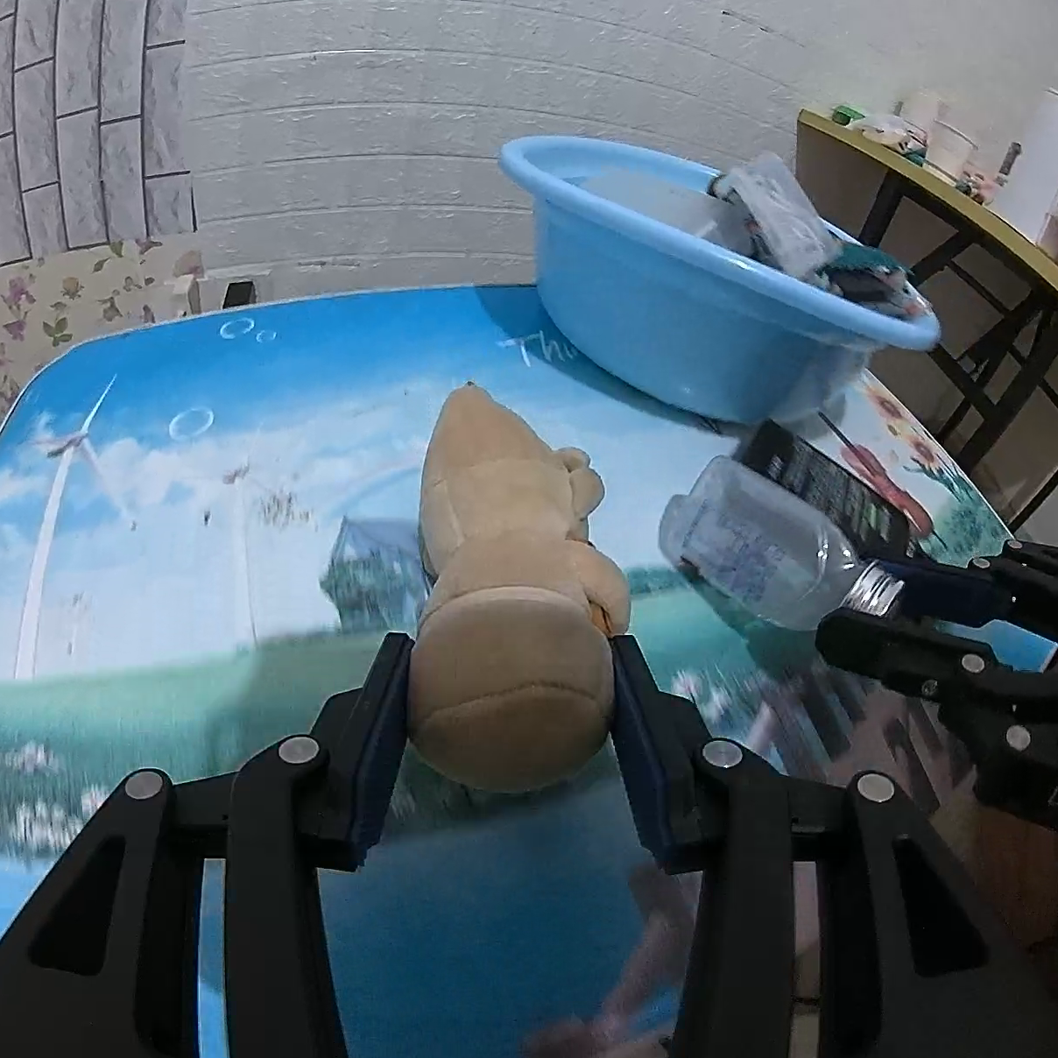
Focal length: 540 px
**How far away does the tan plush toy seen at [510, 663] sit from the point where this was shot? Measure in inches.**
3.8 in

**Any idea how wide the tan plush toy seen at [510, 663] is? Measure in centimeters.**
4.4 cm

